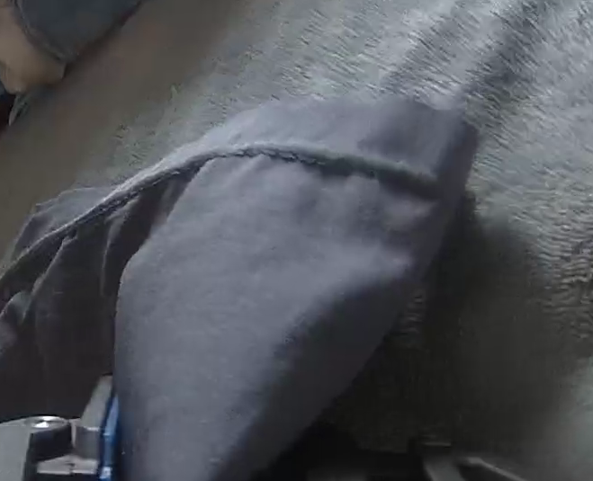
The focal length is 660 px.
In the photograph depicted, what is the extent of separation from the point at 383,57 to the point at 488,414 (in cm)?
12.3

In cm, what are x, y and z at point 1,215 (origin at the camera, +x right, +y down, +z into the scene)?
(-21.0, -1.9, 45.3)

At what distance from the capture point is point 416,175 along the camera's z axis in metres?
0.110

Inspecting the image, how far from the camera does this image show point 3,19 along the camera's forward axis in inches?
19.06

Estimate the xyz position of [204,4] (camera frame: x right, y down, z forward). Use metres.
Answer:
(-0.047, -0.128, 0.351)

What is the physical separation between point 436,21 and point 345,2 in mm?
58

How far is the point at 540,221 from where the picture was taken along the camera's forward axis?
13.5 centimetres

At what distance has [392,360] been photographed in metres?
0.144

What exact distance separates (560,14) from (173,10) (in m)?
0.286

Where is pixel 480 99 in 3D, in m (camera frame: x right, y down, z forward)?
(0.047, -0.035, 0.163)

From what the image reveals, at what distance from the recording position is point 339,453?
9.5cm

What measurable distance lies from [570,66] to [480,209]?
0.040m

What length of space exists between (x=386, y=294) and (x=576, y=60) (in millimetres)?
84

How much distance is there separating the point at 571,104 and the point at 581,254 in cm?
3.7

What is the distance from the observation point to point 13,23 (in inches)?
19.03

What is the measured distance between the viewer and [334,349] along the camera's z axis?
97 millimetres

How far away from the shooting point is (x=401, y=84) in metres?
0.191

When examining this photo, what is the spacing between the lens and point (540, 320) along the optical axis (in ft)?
0.409
